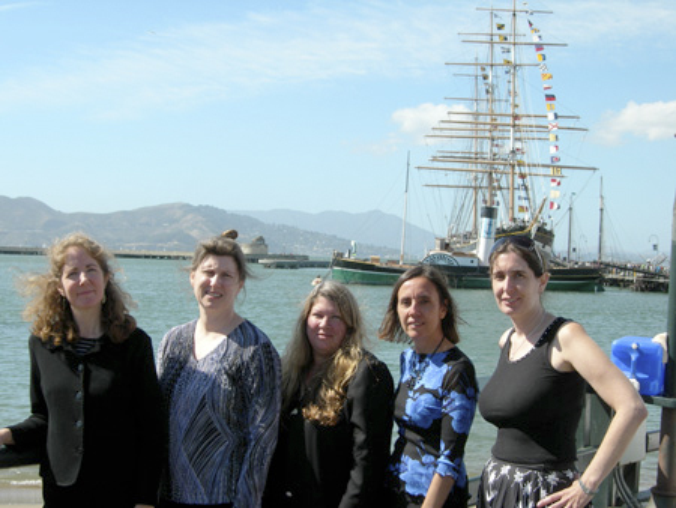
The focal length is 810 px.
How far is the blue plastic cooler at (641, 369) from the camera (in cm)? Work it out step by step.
Endpoints: (642, 336), (642, 395)
Real span ~ 26.5 cm
Apparent span = 395 - 336 = 59 px
Depth = focal length * real span / apparent span = 810 * 26.5 / 59 = 363.8 cm
